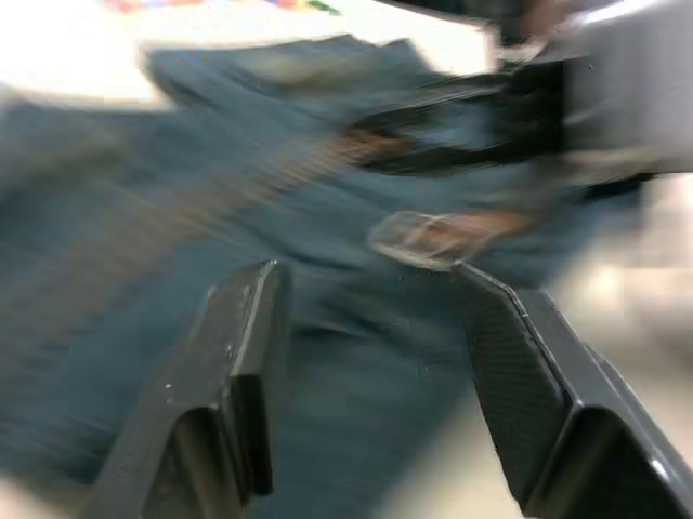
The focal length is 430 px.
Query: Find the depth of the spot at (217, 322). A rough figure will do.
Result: 7 centimeters
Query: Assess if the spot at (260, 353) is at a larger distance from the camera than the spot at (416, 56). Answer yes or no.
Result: no
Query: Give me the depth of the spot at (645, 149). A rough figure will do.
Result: 12 centimeters
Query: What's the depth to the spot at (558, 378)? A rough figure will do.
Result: 6 centimeters
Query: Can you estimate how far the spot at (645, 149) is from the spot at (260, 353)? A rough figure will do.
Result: 12 centimeters
